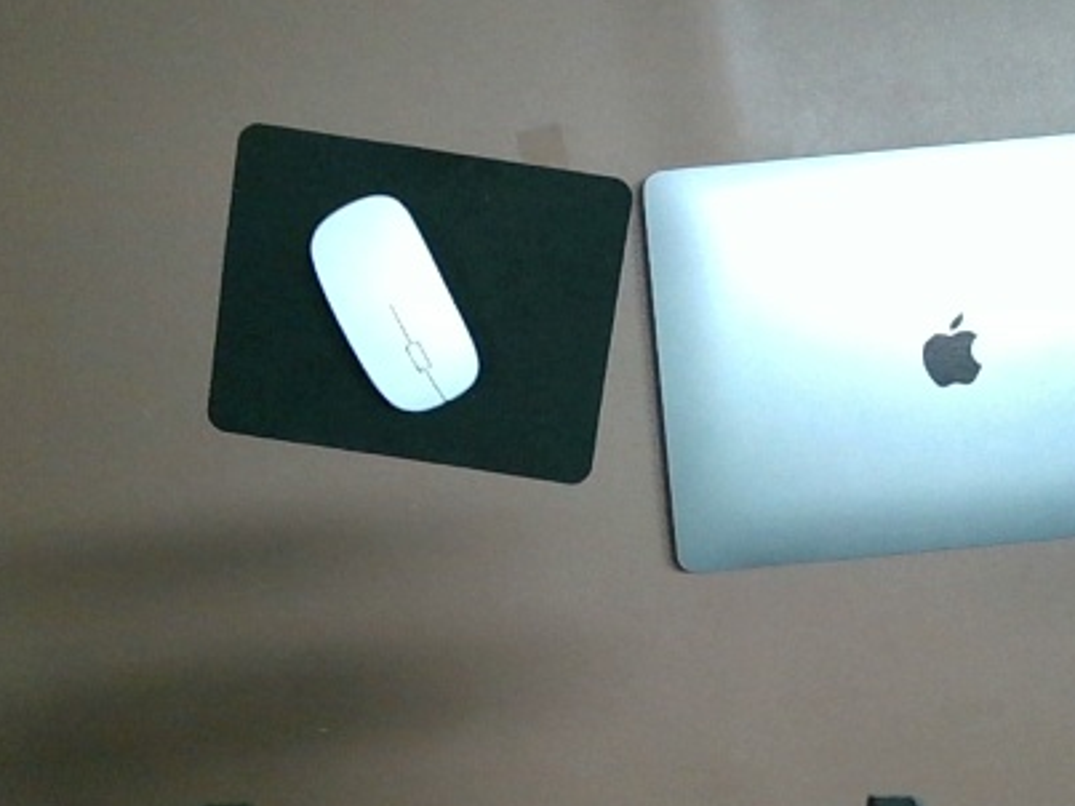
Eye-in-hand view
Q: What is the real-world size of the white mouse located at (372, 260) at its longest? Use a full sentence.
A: The longest side of the white mouse located at (372, 260) is approximately 11.0 cm.
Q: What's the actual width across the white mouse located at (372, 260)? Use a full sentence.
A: The white mouse located at (372, 260) is approximately 5.6 cm in width.
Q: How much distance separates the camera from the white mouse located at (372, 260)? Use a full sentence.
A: The range from the camera to the white mouse located at (372, 260) is 51.7 cm.
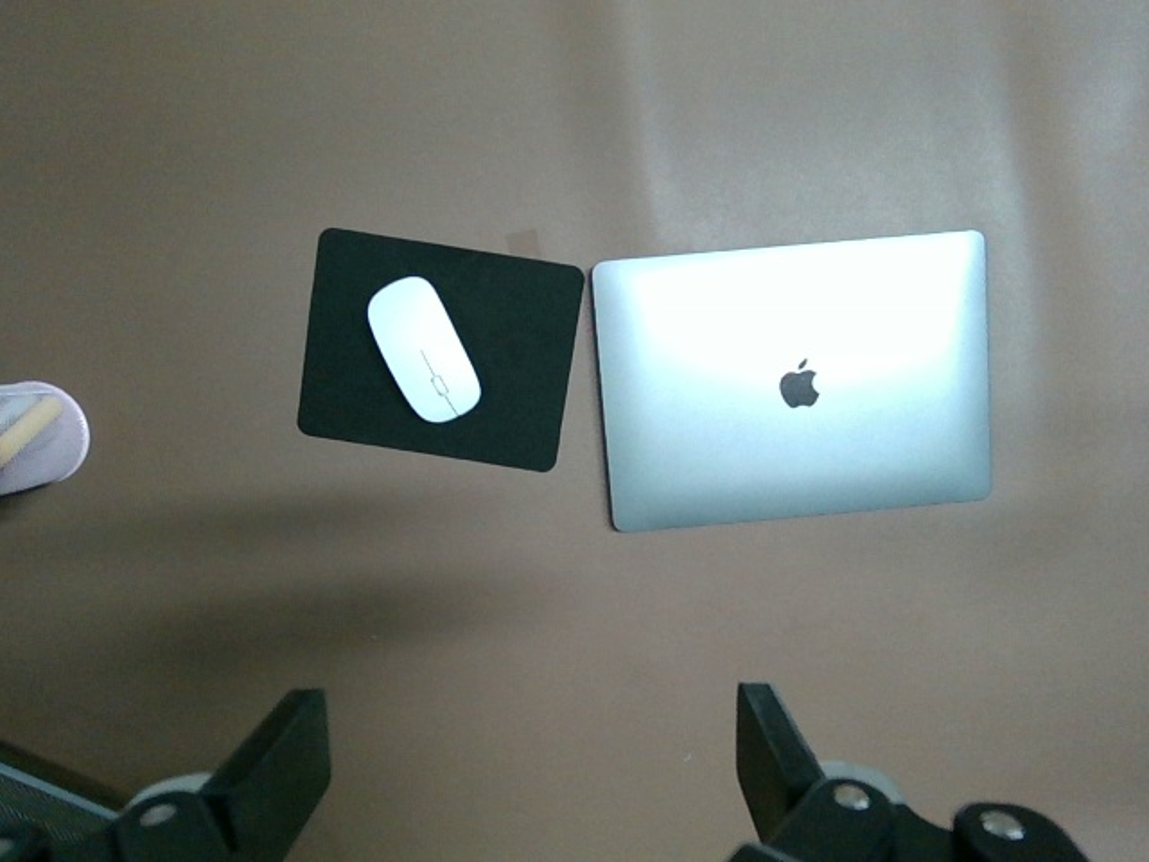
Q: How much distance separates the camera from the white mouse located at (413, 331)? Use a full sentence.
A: The range from the camera to the white mouse located at (413, 331) is 51.6 cm.
